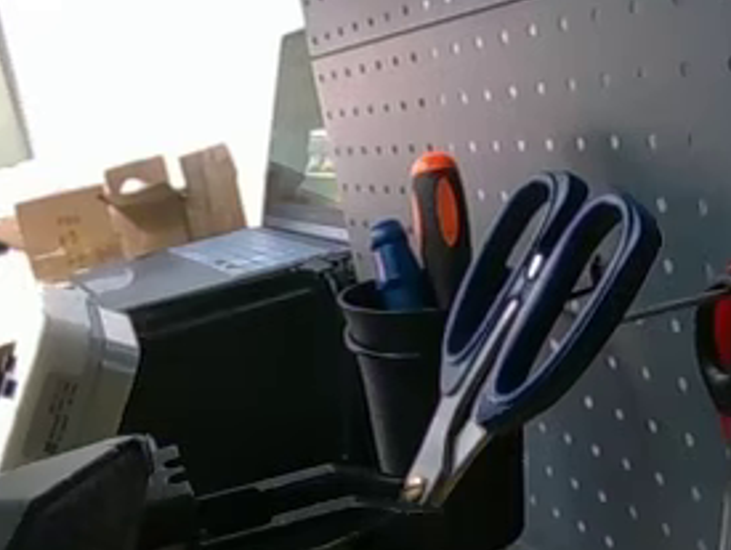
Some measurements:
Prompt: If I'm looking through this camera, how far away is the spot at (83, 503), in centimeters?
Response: about 8.7 centimeters

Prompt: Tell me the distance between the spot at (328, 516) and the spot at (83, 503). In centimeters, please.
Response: about 20.7 centimeters

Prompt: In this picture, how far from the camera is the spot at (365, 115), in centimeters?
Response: about 64.9 centimeters

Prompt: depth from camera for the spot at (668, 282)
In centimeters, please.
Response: about 39.6 centimeters

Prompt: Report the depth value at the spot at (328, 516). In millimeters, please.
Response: about 288 millimeters

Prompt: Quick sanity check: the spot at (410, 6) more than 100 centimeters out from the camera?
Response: no

